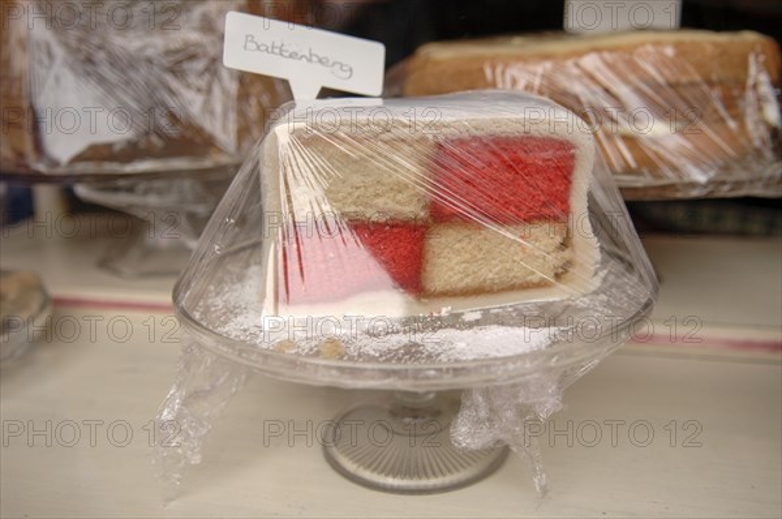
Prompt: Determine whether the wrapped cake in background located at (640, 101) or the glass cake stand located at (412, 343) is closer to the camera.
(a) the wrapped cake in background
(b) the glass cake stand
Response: b

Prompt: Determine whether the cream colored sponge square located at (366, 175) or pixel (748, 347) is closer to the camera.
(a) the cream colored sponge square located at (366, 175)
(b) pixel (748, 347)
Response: a

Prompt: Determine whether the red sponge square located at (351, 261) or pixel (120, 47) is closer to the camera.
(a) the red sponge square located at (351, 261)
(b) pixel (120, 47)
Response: a

